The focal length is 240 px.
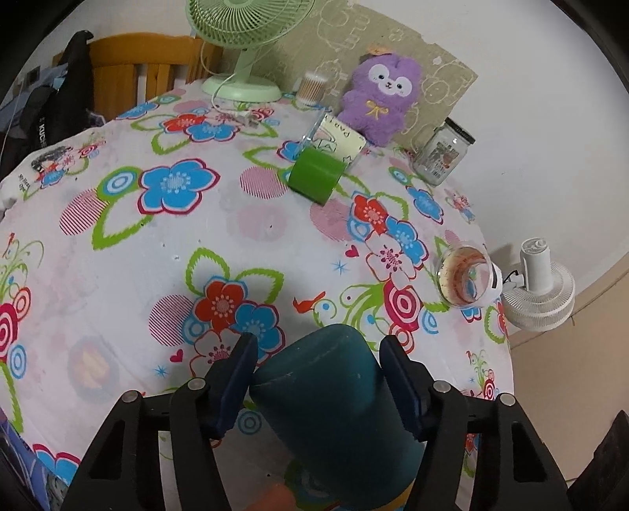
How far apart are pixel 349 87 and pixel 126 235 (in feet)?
1.742

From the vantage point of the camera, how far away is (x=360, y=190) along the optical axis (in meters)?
0.307

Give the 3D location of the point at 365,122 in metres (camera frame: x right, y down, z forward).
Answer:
(0.094, -0.295, 0.398)

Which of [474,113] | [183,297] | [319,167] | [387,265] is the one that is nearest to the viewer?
[183,297]

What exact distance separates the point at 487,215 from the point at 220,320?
2.506 ft

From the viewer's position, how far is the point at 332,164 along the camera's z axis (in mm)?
225

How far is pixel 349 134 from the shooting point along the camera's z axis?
0.862ft

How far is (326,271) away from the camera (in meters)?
0.213

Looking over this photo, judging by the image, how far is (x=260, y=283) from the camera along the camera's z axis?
183 mm

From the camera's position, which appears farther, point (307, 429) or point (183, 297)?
point (183, 297)

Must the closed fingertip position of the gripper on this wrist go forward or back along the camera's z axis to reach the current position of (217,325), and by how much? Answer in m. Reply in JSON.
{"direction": "forward", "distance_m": 0.023}

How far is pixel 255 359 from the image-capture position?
10.8cm

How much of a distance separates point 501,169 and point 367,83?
0.429 meters

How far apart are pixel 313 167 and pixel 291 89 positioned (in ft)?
1.348

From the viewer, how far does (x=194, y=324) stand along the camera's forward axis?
147 mm

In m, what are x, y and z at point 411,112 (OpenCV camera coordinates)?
(0.223, -0.378, 0.441)

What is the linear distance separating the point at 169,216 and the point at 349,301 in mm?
177

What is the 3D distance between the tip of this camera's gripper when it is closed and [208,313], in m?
0.079

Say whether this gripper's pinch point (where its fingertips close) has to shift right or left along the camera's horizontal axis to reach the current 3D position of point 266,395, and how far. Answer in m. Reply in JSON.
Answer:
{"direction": "left", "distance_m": 0.020}

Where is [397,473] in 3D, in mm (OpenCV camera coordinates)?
(37, 93, 79)

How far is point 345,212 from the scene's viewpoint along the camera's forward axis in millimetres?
269

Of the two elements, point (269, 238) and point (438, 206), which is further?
point (438, 206)

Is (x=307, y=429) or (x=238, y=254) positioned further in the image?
(x=238, y=254)

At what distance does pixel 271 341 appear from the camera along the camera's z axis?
16.3 centimetres

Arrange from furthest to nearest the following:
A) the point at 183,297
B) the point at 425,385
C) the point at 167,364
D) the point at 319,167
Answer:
the point at 319,167 > the point at 183,297 > the point at 167,364 > the point at 425,385

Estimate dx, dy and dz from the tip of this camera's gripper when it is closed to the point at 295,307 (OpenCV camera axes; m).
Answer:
(-0.016, -0.010, 0.053)

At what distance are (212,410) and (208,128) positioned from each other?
34.1 cm
